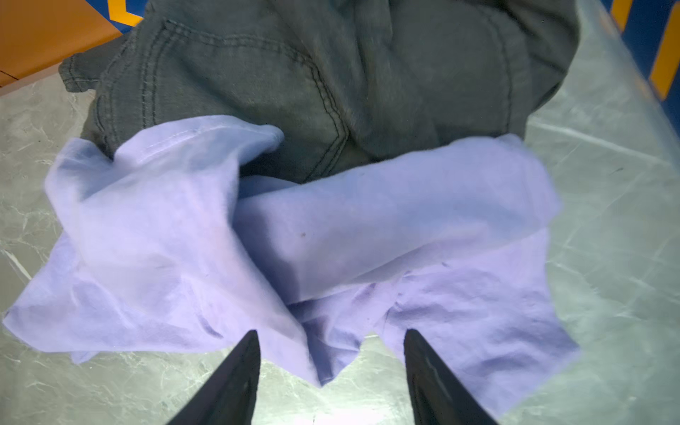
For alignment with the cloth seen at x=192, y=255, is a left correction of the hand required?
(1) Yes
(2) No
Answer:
(1) Yes
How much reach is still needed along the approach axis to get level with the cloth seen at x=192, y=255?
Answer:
2.1 cm
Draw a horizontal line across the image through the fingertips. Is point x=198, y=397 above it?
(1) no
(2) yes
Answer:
(1) no
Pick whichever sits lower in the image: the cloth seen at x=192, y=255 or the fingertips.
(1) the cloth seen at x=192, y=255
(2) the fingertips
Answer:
(2) the fingertips
